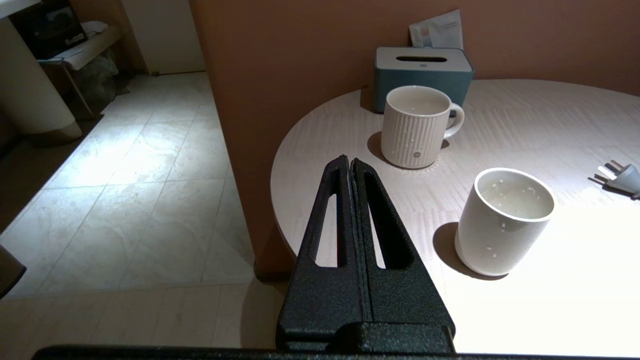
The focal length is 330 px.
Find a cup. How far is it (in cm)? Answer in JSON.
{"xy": [504, 219], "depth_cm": 29.4}
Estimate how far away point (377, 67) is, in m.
0.583
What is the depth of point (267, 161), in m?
0.892
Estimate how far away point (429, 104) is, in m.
0.511
